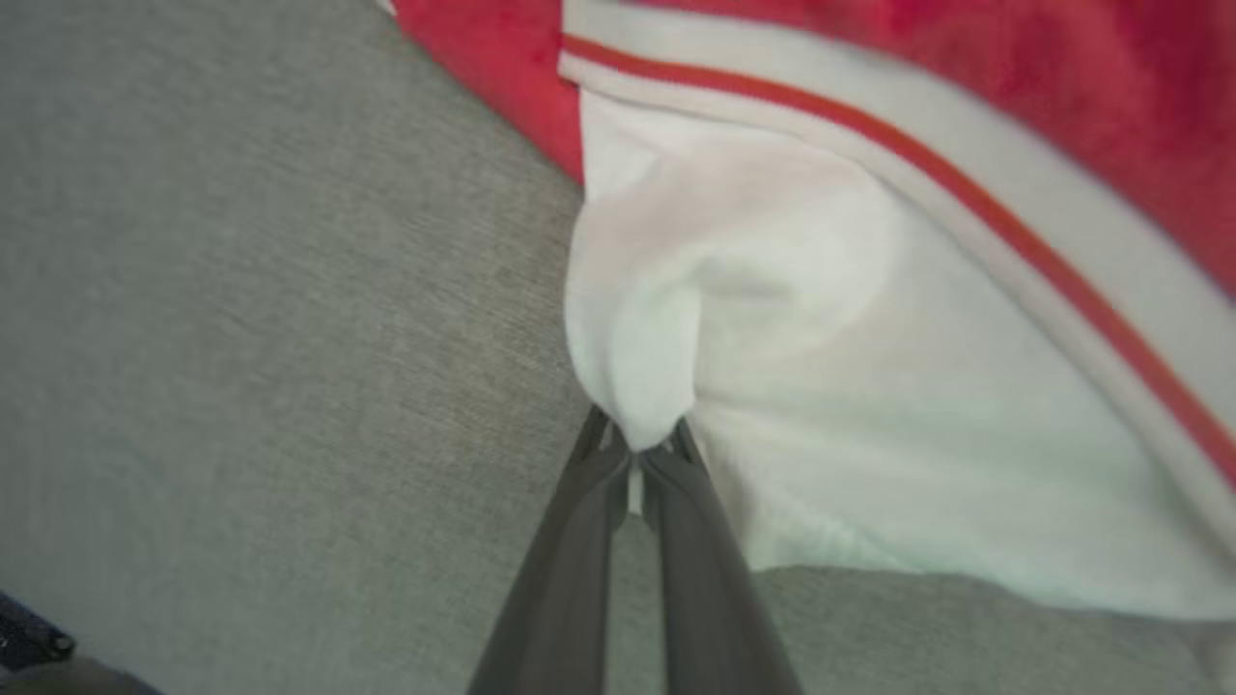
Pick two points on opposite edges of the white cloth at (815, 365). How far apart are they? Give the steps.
Real size ≈ 14.9 cm
Edge pixels: (583, 130), (1049, 603)
Apparent size = sqrt((1049 - 583)^2 + (603 - 130)^2) = 664 px
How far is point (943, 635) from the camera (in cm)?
10.8
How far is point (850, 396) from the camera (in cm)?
10.0
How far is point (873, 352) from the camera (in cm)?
9.9
